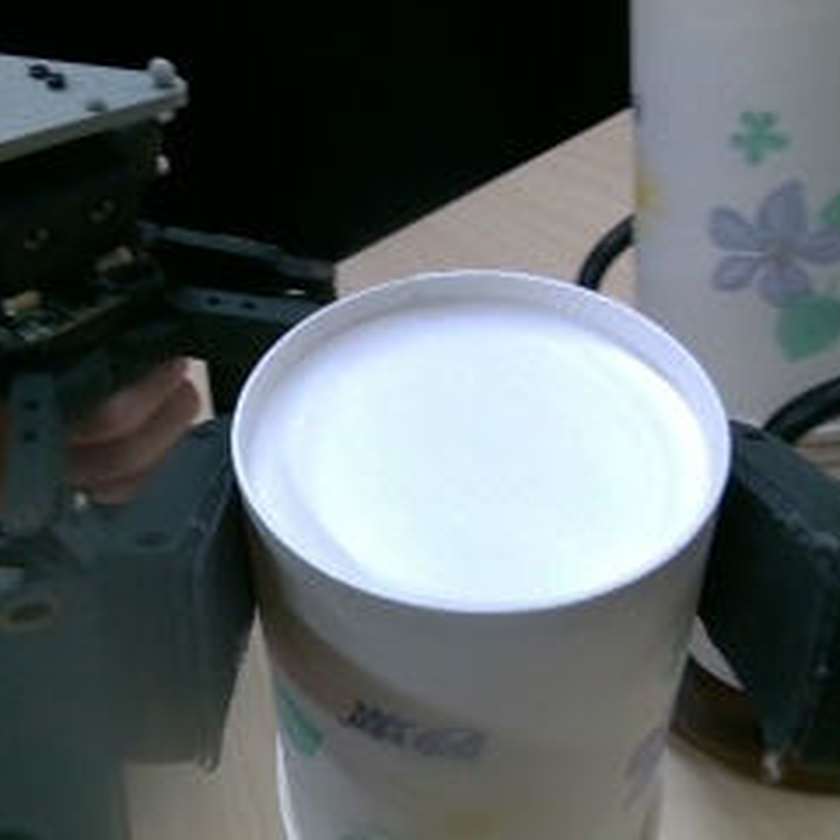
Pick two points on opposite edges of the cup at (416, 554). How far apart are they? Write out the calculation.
Actual size ≈ 4.6 cm
Edge pixels: (253, 554), (705, 554)
Size in pixels = 705 - 253 = 452 px
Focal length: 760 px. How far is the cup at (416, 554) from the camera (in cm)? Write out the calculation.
Depth = focal length × actual size / size in pixels = 760 × 4.6 / 452 = 7.7 cm
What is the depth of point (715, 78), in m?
0.122
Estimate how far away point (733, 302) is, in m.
0.139
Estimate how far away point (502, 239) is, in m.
0.480
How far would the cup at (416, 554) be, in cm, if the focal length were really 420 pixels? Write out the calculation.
Depth = focal length × actual size / size in pixels = 420 × 4.6 / 452 = 4.3 cm
